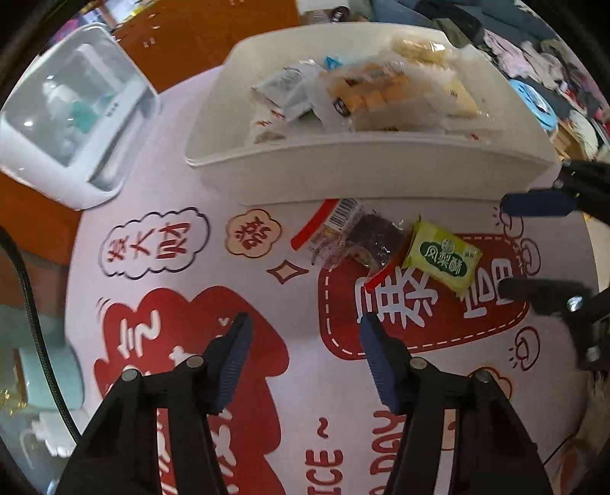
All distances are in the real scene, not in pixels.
**Work out how far pixel (366, 230) is from pixel (342, 201). Tell me briefly.**
From pixel (366, 230) to pixel (342, 201) it is 4.5cm.

**Is pixel (145, 327) or pixel (366, 230) the nearer one? Use a full sentence.**
Of pixel (145, 327) and pixel (366, 230), the shallower in depth is pixel (366, 230).

**Pixel (335, 342) to pixel (145, 327), how far? Tell me briefly.**
Taking depth into account, pixel (335, 342) and pixel (145, 327) are 20.5cm apart.

**What depth would a depth sensor at the camera report for pixel (164, 286)? Use a full sentence.**
Seen from the camera, pixel (164, 286) lies at a depth of 21.9cm.

**is pixel (342, 201) nearer to camera compared to pixel (335, 342)**
no

